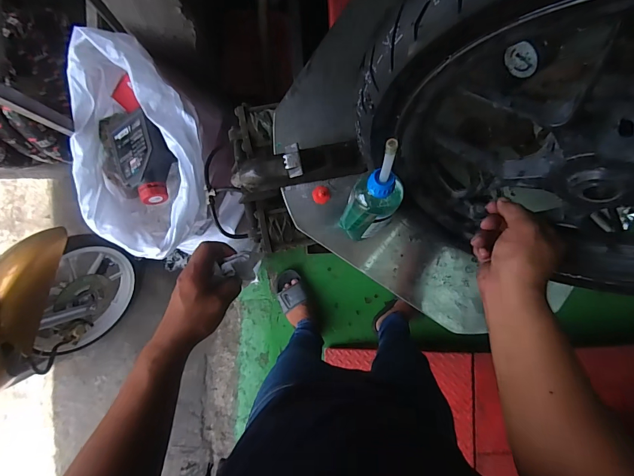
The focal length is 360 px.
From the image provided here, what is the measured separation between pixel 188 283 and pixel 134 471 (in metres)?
0.202

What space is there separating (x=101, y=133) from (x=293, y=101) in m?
0.511

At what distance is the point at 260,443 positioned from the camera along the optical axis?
44.6 centimetres

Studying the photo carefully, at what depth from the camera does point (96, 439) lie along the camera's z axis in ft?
1.234

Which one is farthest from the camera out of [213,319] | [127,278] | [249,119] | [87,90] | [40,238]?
[127,278]

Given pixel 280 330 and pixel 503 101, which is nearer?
pixel 503 101

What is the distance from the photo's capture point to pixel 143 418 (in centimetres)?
39.6

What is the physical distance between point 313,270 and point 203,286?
0.878 metres

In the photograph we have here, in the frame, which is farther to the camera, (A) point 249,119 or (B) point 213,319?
(A) point 249,119

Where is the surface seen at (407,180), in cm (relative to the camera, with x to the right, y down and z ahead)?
(10.8, -6.9, 43.8)

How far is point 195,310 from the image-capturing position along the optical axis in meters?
0.437

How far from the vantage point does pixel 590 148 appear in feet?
0.999

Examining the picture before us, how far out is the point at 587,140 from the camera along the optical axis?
303 millimetres

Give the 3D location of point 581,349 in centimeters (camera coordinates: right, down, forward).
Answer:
(96.0, 40.5, 132.1)

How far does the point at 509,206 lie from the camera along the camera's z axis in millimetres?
417

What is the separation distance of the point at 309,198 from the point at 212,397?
3.769 ft

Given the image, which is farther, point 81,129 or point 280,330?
point 280,330

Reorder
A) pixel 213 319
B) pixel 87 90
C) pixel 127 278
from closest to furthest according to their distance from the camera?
pixel 213 319 → pixel 87 90 → pixel 127 278

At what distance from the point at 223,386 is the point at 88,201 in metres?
0.894

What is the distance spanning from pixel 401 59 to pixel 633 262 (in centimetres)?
38.2

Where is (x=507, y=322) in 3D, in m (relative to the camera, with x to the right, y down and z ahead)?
(0.196, 0.087, 0.374)

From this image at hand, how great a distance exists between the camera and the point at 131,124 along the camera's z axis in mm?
774

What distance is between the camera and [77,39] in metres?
0.691
